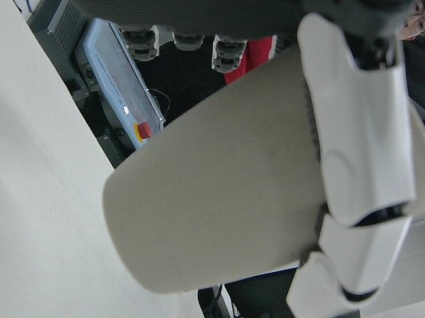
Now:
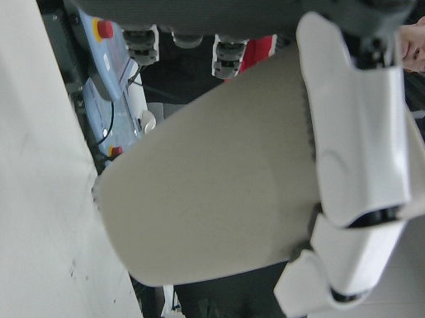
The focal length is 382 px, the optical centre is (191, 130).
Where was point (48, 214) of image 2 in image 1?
[152, 310]
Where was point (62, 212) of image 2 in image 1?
[158, 301]
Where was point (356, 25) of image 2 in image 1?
on the gripper
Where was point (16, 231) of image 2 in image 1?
out of view
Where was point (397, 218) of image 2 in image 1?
on the gripper
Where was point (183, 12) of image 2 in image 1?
on the gripper
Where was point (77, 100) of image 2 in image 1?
hidden
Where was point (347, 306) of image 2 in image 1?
on the gripper
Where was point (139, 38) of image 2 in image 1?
on the gripper
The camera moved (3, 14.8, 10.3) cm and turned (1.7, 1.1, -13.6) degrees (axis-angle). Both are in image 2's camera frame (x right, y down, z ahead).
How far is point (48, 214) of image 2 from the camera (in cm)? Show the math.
Match in image 1: (152, 310)
Lens distortion: small
With the camera's turn undone = (152, 310) rotated by (-1.7, -1.1, 13.6) degrees = (101, 309)
Disparity in y = 309 - 214 = 95 px
Pixels from centre = 309 - 130 = 179 px
Depth = (focal length · move down - pixels from centre · move ahead) / disparity = (382 · 14.8 - 179 · 10.3) / 95 = (5653.6 - 1843.7) / 95 = 3809.9 / 95 = 40.1 cm
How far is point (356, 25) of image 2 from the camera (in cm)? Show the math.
Match in image 1: it moves with the camera, so can't triangulate
Estimated depth ≈ 7.0 cm
